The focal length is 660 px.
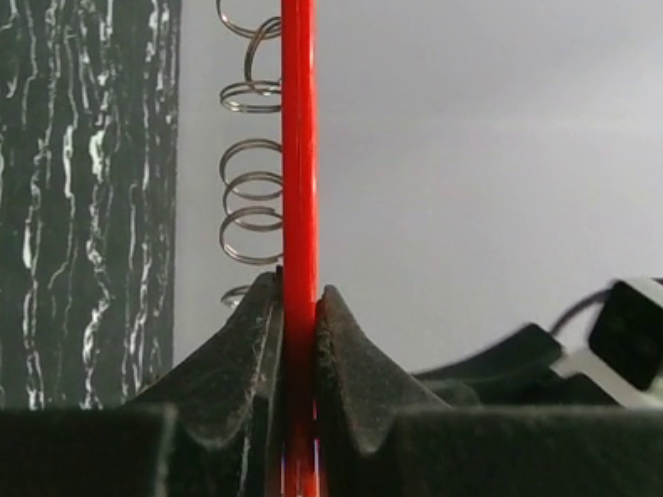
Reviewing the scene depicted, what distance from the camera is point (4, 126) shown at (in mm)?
377

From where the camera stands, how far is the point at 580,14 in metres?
0.783

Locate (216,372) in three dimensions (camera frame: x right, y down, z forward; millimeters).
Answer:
(-15, 16, 88)

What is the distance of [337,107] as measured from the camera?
2.611ft

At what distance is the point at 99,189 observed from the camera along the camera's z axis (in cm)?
52.3

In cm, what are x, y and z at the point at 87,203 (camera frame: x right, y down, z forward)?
(-19.0, -3.6, 50.4)

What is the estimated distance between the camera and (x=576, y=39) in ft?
2.573

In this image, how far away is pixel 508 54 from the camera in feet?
2.587

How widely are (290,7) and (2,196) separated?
1.050ft

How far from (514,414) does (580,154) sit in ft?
2.671

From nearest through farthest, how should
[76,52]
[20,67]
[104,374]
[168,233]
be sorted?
[20,67], [76,52], [104,374], [168,233]

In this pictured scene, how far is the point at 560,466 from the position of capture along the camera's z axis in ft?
0.107

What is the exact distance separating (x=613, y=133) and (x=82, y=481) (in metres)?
0.842

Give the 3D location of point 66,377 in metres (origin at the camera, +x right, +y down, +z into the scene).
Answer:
(-0.193, 0.093, 0.474)

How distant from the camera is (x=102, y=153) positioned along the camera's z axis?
528 mm

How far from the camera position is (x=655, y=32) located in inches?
30.66

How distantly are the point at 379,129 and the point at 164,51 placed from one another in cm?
26.9

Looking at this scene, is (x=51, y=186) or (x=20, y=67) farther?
(x=51, y=186)

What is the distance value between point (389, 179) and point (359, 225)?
0.216 ft

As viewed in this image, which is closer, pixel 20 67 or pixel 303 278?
pixel 303 278

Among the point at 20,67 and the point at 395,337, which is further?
the point at 395,337

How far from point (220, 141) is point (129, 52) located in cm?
21.5

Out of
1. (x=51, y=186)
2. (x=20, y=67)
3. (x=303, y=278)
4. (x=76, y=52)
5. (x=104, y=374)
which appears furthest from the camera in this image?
(x=104, y=374)
